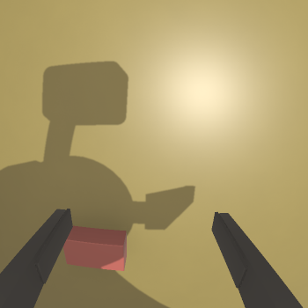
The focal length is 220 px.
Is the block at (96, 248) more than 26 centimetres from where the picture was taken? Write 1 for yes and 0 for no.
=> 0
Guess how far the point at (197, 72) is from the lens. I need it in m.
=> 0.125 metres
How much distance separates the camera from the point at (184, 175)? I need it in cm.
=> 14.2 centimetres
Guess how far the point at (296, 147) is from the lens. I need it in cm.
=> 13.7 centimetres
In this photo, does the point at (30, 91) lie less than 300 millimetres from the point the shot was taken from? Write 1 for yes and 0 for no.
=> 1
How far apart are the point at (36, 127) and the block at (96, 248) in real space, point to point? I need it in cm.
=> 9.2 centimetres
